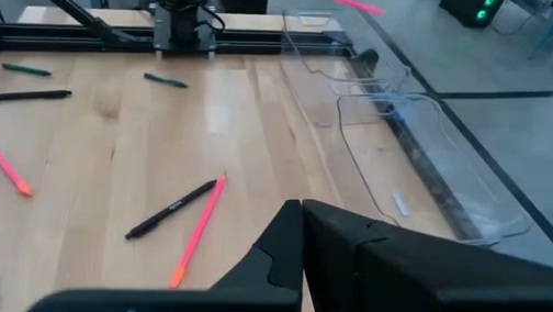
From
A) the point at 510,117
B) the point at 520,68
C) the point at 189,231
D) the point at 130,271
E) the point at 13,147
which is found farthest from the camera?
the point at 520,68

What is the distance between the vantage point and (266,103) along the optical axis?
67.0cm

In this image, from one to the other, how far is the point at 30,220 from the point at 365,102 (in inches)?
23.82

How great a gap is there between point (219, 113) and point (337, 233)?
22.57 inches

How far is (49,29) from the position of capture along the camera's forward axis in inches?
27.24

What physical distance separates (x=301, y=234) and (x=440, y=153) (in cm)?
62.3

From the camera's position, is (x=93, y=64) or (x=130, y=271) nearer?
(x=130, y=271)

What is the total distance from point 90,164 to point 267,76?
386 mm

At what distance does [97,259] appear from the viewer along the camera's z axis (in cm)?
40.8

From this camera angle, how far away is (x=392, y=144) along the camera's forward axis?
0.646 metres

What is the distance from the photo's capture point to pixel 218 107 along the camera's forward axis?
64.0cm

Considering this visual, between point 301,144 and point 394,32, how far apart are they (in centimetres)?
341.1

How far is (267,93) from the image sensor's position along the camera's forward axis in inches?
27.29

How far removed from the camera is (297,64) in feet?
2.574

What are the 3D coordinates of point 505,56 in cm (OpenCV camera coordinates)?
(230.4, -100.2, 360.2)

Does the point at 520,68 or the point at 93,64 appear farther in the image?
the point at 520,68

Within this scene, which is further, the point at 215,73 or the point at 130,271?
the point at 215,73

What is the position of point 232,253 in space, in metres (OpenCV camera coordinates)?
(-0.057, 0.123, 0.444)

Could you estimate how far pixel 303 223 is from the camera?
0.091m

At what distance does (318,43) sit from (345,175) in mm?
413

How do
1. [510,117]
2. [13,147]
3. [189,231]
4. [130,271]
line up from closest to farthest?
[130,271]
[189,231]
[13,147]
[510,117]

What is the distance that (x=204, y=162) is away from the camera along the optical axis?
0.544m

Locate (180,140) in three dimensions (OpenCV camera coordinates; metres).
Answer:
(-0.157, -0.026, 0.567)
